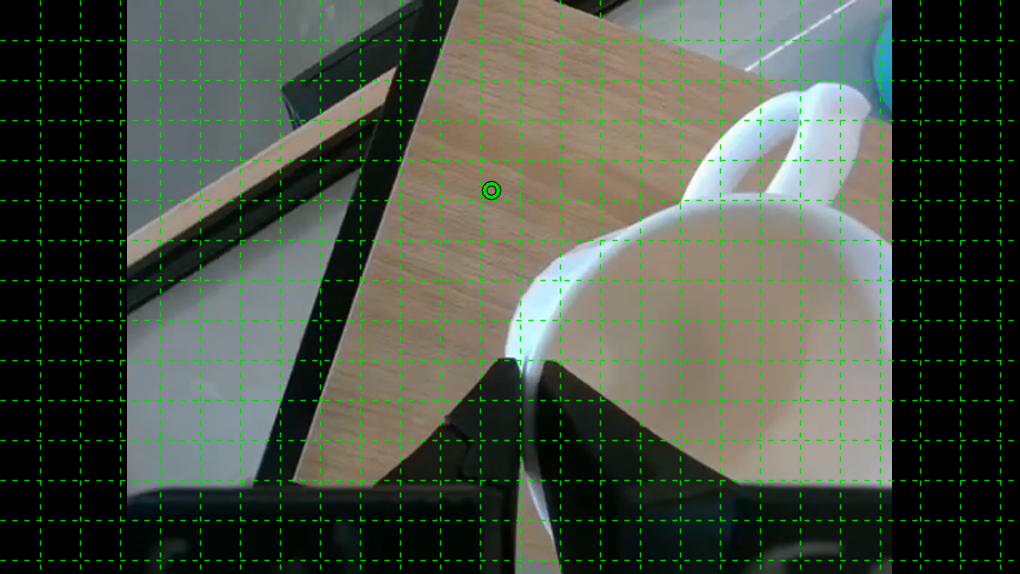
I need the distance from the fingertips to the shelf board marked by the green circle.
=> Looks like 9.6 centimetres.
